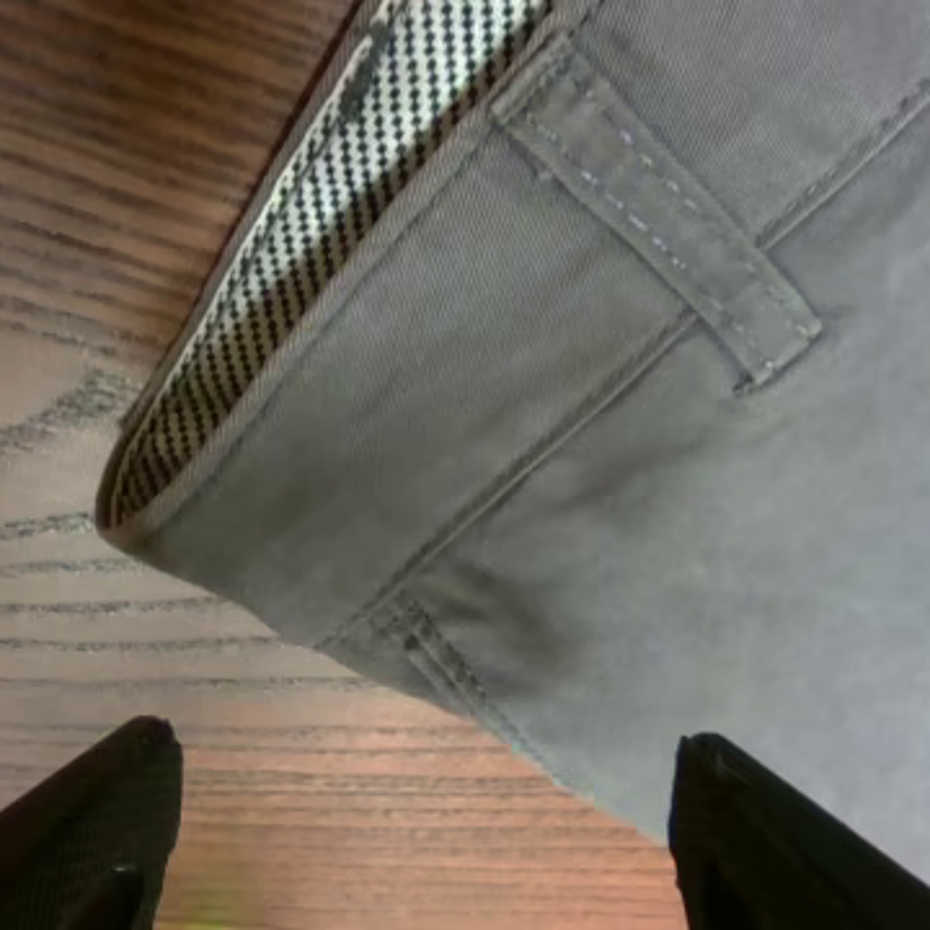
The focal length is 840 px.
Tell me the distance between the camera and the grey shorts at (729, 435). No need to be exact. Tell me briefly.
Close to 13cm.

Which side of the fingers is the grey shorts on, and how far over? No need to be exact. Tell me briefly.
5cm right, roughly.

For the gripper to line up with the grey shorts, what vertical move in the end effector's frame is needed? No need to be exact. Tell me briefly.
Roughly 2cm up.

